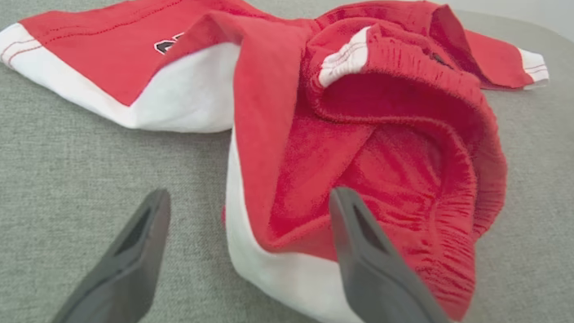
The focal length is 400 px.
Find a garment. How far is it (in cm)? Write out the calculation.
Pixel: (341, 91)
Edge pixels: (1, 31), (501, 204)
Size in pixels = sqrt((501 - 1)**2 + (204 - 31)**2) = 529 px
Physical size ~ 26.2 cm
Distance = focal length * physical size / size in pixels = 400 * 26.2 / 529 = 19.8 cm
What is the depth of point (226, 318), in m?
0.148
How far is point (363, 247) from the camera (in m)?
0.086
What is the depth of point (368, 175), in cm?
19.4
